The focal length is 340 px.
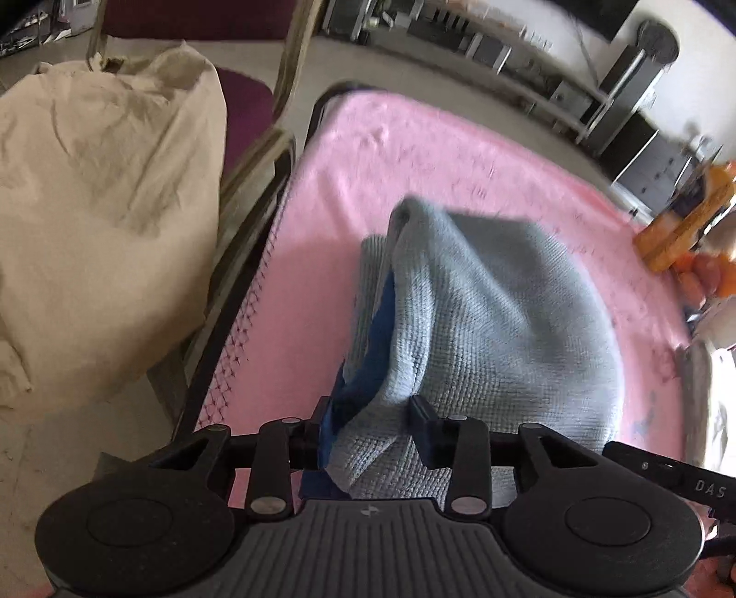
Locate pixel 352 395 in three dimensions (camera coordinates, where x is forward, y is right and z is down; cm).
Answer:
(14.5, -0.8, 3.0)

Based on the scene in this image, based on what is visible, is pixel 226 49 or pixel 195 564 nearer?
pixel 195 564

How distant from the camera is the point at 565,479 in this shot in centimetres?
6.3

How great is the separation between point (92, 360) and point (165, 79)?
28.2 cm

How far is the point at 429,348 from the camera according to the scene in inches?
6.19

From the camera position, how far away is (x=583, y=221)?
0.45 meters

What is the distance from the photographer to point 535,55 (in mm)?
1519

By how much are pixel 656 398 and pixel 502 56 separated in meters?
2.11

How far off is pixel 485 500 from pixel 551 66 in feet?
8.38

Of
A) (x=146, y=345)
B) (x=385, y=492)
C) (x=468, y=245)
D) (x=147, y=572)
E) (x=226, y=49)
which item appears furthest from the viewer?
(x=226, y=49)

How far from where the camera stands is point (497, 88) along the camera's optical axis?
1779mm

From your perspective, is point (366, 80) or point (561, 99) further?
point (561, 99)

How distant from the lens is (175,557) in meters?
0.04

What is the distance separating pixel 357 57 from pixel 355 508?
213.2cm

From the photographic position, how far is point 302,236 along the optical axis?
0.845 feet

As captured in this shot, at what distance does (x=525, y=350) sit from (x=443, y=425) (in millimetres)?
101

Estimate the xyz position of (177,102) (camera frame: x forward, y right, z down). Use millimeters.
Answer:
(176, -138, -158)

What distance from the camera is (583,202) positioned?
0.49 meters

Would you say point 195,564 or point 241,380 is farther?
point 241,380

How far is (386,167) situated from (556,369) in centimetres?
27.0

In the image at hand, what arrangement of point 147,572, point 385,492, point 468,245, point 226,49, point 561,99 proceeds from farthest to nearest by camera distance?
point 561,99
point 226,49
point 468,245
point 385,492
point 147,572

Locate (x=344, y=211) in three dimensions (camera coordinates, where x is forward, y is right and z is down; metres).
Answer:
(0.285, -0.023, -0.098)

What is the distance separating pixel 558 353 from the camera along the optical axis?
0.18 meters
